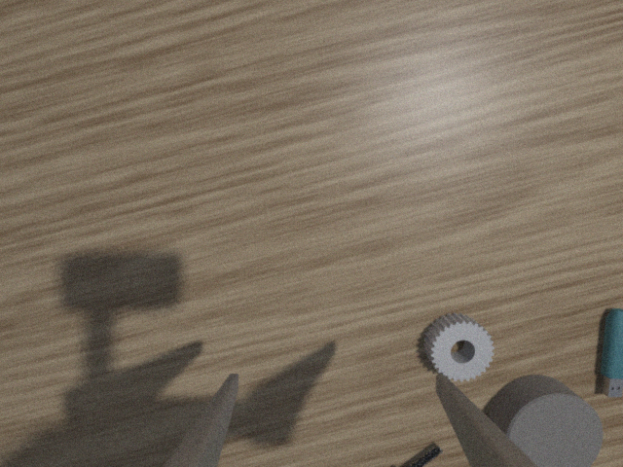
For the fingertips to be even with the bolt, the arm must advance 8cm.
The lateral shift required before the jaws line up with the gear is 8cm right.
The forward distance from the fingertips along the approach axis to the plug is 9cm.
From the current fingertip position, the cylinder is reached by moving 12cm right, 6cm down and 7cm forward.
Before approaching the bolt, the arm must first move 6cm right and 10cm down.
